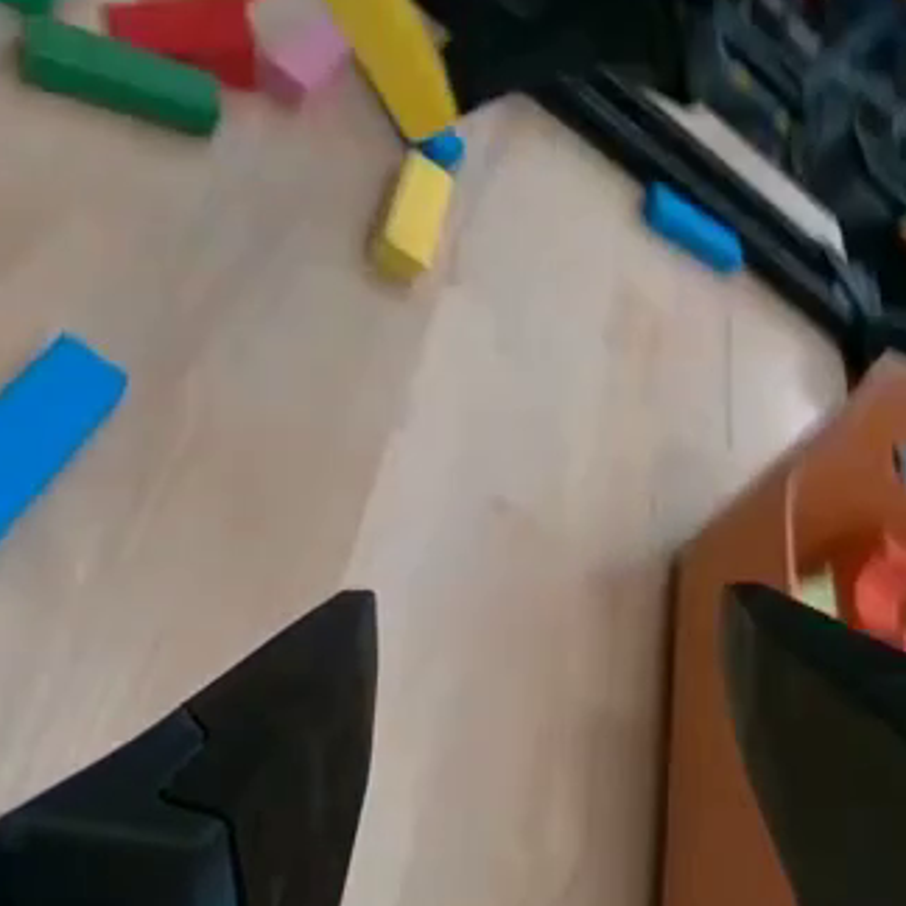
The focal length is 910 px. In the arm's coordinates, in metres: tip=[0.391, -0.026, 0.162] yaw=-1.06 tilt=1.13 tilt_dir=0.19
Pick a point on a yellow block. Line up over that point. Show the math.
Yellow block: pixel (378, 1)
Where the gripper would land: (108, 901)
Offset right in the image ≈ -0.022 m, ignoring height (the point only appears right of the landing spot because of the viewpoint)
Offset up in the image ≈ 0.168 m
Image right, in the arm's axes = (cos(yaw), sin(yaw)) = (cos(-1.06), sin(-1.06)) = (0.489, -0.872)
Image up, in the arm's axes = (-sin(yaw), cos(yaw)) = (0.872, 0.489)
Move = offset right * image right + offset up * image up = -0.022 * (0.489, -0.872) + 0.168 * (0.872, 0.489) = (0.136, 0.101) m
New position = tip + move = (0.391, -0.026) + (0.136, 0.101) = (0.527, 0.075) m
Distance to move = sqrt(0.136^2 + 0.101^2) = 0.169 m
Already lined up (within 0.02 m)? 0.169 >= 0.02, so no
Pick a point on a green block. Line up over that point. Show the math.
Green block: pixel (82, 65)
Where the gripper would land: (108, 901)
Offset right in the image ≈ -0.082 m
Offset up in the image ≈ 0.267 m
Image right, in the arm's axes = (cos(yaw), sin(yaw)) = (cos(-1.06), sin(-1.06)) = (0.489, -0.872)
Image up, in the arm's axes = (-sin(yaw), cos(yaw)) = (0.872, 0.489)
Move = offset right * image right + offset up * image up = -0.082 * (0.489, -0.872) + 0.267 * (0.872, 0.489) = (0.193, 0.202) m
New position = tip + move = (0.391, -0.026) + (0.193, 0.202) = (0.584, 0.176) m
Distance to move = sqrt(0.193^2 + 0.202^2) = 0.279 m
Already lined up (within 0.02 m)? 0.279 >= 0.02, so no
